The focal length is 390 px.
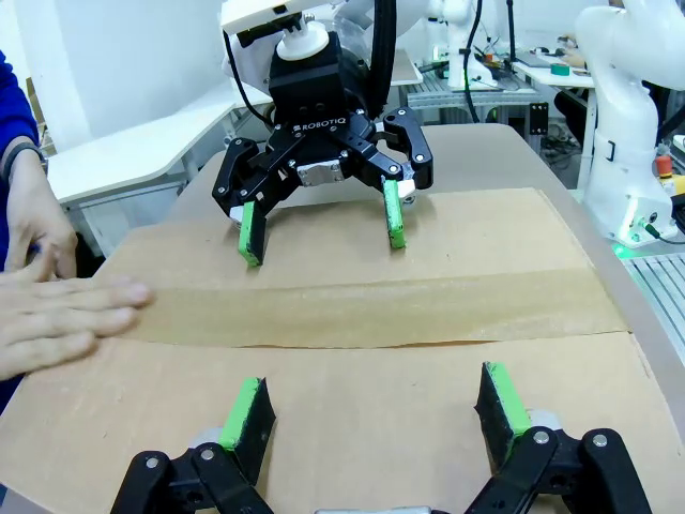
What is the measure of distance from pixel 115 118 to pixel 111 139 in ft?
1.974

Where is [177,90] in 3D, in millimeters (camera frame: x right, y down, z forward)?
(-1100, -1182, 2102)

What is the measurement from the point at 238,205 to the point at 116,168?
0.795m

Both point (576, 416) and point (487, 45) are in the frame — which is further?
point (487, 45)

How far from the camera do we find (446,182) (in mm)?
506

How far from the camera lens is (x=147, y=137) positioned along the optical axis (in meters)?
1.014

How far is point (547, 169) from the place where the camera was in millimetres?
512

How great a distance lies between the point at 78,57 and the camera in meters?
1.208

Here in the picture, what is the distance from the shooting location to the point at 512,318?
0.185 meters

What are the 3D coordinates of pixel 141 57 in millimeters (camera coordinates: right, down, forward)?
(-1148, -1207, 1679)

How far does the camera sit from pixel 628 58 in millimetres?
399

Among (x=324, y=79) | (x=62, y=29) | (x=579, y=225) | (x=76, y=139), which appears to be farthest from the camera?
(x=76, y=139)

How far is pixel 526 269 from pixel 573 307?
0.126 feet

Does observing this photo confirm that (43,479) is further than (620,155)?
No

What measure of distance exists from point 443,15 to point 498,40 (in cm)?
103.8

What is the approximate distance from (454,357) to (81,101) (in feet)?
6.118

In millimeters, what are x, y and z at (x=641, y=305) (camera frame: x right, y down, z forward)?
(276, 28, 293)

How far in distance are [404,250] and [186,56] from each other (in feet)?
8.711

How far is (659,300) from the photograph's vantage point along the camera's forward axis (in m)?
0.459

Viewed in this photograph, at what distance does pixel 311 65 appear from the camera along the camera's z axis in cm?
22.5

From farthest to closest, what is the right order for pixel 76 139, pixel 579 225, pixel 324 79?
pixel 76 139 → pixel 579 225 → pixel 324 79

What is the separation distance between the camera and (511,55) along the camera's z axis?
175.4 centimetres

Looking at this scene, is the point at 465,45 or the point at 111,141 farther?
the point at 465,45
